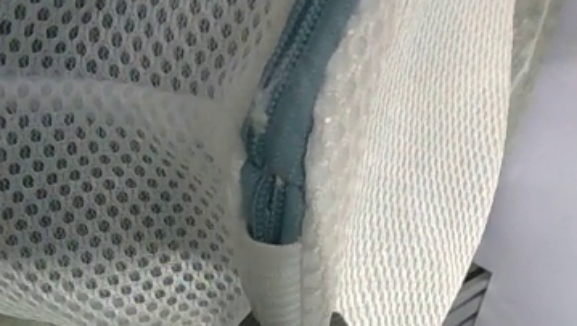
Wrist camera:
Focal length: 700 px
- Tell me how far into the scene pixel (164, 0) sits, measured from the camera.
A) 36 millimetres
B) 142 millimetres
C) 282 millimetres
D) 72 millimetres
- B) 142 millimetres
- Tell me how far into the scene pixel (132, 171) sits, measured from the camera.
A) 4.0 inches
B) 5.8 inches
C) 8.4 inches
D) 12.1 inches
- B) 5.8 inches
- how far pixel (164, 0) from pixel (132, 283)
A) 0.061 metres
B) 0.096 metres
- A) 0.061 metres
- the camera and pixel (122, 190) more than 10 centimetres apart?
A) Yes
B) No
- A) Yes
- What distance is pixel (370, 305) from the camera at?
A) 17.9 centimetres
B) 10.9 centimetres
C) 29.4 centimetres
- A) 17.9 centimetres
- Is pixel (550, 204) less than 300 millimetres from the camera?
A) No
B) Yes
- A) No
